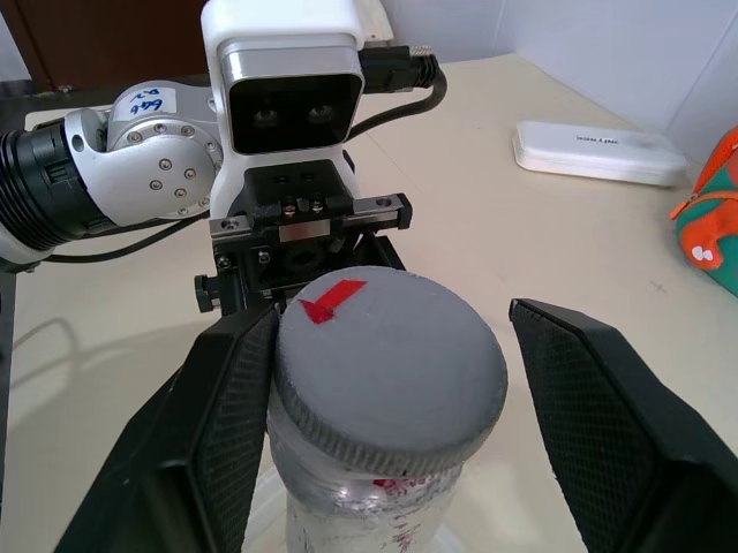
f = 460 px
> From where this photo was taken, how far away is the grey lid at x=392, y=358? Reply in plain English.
The camera sees the grey lid at x=392, y=358 at a depth of 85 millimeters.
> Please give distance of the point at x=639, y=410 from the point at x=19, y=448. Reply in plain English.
The vector from the point at x=639, y=410 to the point at x=19, y=448 has a length of 351 millimeters.
